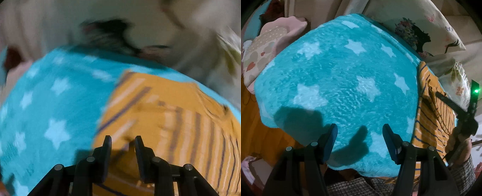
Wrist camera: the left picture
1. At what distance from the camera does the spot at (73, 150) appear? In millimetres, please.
133 millimetres
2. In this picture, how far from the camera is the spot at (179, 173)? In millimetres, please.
57 millimetres
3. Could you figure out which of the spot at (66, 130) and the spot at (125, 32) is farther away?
the spot at (125, 32)
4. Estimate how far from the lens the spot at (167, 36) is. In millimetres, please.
188 millimetres
